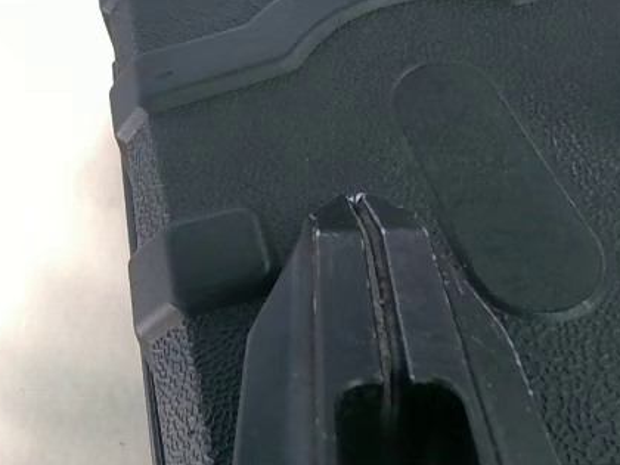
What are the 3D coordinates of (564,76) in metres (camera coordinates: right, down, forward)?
(0.052, -0.032, 0.117)

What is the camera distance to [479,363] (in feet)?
0.20

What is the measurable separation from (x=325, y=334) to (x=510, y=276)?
0.150 ft

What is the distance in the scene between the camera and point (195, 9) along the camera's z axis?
0.448 feet

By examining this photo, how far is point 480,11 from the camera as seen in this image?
0.13 meters

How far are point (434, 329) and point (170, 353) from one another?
0.163ft

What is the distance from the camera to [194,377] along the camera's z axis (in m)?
0.09

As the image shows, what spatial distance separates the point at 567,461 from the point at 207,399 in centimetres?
5.2

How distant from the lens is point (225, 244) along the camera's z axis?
0.329 ft

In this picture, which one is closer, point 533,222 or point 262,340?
point 262,340

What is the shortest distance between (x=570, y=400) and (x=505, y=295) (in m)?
0.02

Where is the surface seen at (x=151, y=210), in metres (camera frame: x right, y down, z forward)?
(-0.030, -0.004, 0.112)

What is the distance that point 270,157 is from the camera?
11.2 cm

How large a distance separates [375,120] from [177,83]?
0.04m

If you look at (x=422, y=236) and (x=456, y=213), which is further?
(x=456, y=213)

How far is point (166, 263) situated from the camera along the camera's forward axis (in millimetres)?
98

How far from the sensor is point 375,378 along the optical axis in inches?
2.35

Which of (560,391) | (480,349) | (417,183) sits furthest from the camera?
(417,183)

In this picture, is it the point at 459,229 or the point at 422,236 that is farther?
the point at 459,229

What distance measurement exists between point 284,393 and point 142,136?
0.251 feet

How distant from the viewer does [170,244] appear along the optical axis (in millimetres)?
100

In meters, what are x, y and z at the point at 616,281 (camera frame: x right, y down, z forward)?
(0.050, 0.008, 0.095)

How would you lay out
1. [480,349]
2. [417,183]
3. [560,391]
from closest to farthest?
1. [480,349]
2. [560,391]
3. [417,183]
